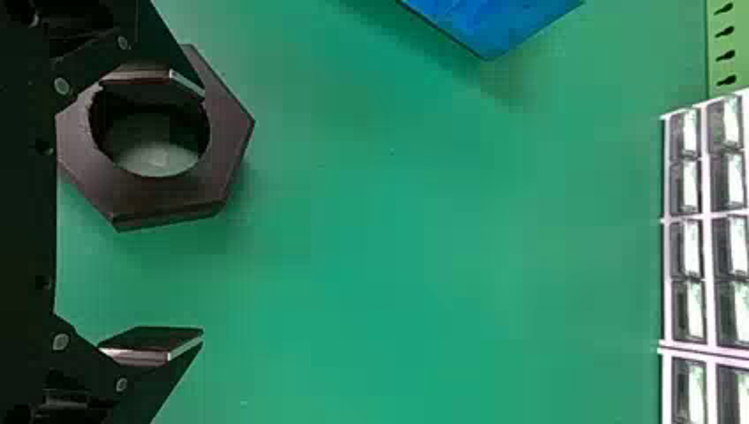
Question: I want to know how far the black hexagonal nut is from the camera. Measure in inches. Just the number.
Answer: 6.7

